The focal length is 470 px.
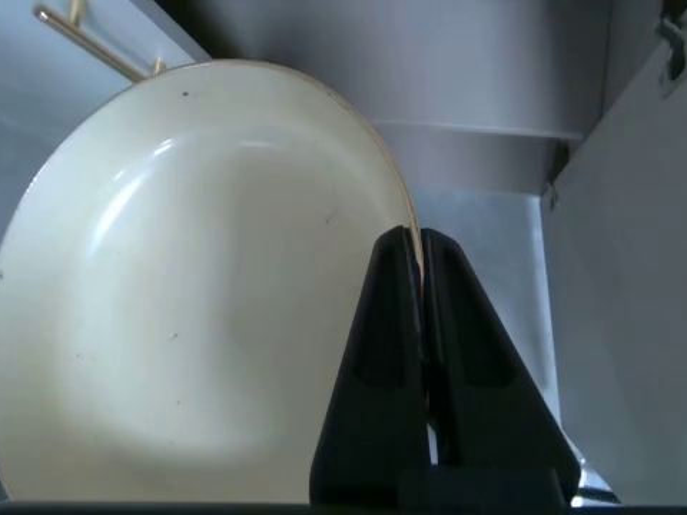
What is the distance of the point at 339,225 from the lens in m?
0.180

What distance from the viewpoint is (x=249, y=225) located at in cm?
19.6

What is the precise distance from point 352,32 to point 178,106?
472 mm

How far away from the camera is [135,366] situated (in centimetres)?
19.6

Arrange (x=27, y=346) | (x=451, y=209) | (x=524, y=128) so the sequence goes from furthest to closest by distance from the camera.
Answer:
(x=451, y=209), (x=524, y=128), (x=27, y=346)

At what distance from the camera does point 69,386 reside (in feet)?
0.618

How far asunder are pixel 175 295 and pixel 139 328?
0.063 ft

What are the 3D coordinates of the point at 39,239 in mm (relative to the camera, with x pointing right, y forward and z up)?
(-116, 190, 7)

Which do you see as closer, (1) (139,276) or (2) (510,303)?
(1) (139,276)

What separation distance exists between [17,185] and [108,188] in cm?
69.1

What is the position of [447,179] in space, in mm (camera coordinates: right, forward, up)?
(183, 805, 136)

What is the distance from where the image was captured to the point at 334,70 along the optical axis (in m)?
0.594

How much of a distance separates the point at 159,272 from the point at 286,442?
8.7 centimetres

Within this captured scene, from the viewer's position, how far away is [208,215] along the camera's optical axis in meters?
0.200

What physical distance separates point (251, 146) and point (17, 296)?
104 millimetres

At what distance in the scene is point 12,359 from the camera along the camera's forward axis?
0.591ft

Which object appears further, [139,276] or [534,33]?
[534,33]

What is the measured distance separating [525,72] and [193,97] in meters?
0.463

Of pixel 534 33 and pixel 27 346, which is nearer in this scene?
pixel 27 346

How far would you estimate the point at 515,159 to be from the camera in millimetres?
771

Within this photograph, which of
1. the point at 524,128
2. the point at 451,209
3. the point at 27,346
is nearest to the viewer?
the point at 27,346

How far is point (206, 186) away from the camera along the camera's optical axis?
0.655 ft

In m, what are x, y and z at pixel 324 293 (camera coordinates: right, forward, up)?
(-0.007, 0.184, -0.014)
